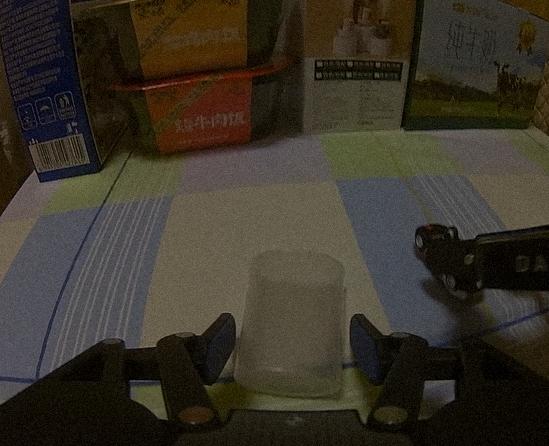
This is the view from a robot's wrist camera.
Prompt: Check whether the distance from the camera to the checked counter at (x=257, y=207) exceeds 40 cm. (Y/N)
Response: N

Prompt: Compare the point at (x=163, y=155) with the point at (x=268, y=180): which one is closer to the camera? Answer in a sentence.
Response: Of the point at (x=163, y=155) and the point at (x=268, y=180), nearest the camera position is the point at (x=268, y=180).

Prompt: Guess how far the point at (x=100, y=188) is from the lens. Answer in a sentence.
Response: The range from the camera to the point at (x=100, y=188) is 30.4 cm.

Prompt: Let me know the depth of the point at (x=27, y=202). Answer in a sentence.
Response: Relative to the camera, the point at (x=27, y=202) sits at a depth of 29.3 cm.

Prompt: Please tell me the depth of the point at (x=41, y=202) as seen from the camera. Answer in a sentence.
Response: The distance from the camera to the point at (x=41, y=202) comes out to 29.2 cm.

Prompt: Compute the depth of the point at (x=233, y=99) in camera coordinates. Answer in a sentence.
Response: Judging by eye, the point at (x=233, y=99) is 30.7 cm from the camera.

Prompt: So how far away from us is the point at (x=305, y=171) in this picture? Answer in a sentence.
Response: The camera sees the point at (x=305, y=171) at a depth of 31.1 cm.

